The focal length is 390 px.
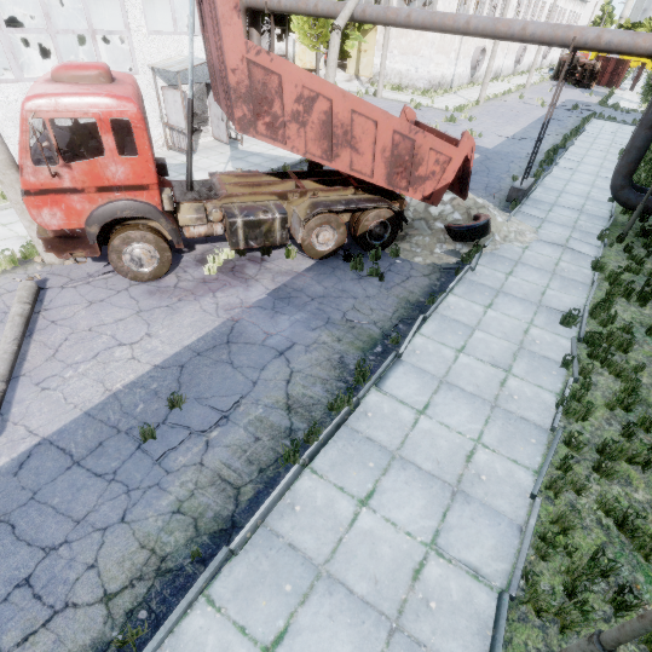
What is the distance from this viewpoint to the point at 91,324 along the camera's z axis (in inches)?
314

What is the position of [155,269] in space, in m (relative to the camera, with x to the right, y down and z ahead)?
(-3.88, -1.28, 9.06)

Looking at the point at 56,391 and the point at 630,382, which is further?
the point at 630,382

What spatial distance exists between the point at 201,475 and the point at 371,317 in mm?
4836

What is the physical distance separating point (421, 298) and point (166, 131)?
45.2ft

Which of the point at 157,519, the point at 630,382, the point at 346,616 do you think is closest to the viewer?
the point at 346,616

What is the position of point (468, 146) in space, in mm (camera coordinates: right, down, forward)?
(3594, -4462, 9733)

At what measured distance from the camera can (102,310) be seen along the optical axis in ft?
27.4

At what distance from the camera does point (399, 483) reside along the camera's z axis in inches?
220

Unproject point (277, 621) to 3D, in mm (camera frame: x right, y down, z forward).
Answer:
(-532, 3297, 4218)

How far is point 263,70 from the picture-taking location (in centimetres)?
735

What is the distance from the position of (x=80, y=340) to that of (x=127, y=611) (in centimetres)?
507

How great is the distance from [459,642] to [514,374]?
4821 mm

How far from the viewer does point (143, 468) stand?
5.58 metres

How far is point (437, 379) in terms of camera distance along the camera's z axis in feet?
23.9

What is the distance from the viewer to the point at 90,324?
26.1 feet

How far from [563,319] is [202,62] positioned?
15436 mm

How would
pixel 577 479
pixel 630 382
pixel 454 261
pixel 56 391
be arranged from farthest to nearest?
pixel 454 261, pixel 630 382, pixel 56 391, pixel 577 479

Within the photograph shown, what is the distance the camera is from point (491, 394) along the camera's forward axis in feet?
23.1

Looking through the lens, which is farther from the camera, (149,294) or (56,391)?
(149,294)

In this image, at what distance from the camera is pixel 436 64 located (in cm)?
3343

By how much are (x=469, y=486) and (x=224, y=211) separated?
7772 mm

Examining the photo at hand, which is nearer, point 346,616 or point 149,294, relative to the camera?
point 346,616
